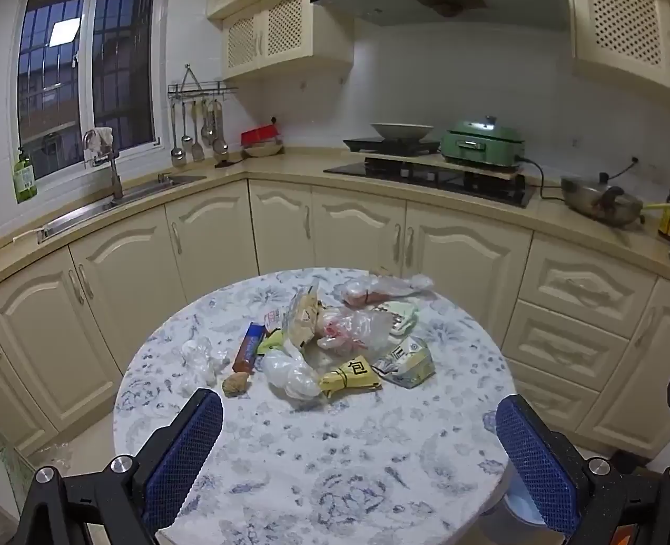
Can the camera see the trash right now? Write 1 for yes and 0 for no.
1
Is the gap between the camera and the spot at column 169, row 60 smaller than 290 cm? Write 1 for yes and 0 for no.
1
Locate the round cloth-covered counter with one point.
column 315, row 502
Looking at this photo, what's the depth of the spot at column 173, row 190, in cm? Number only.
120.1
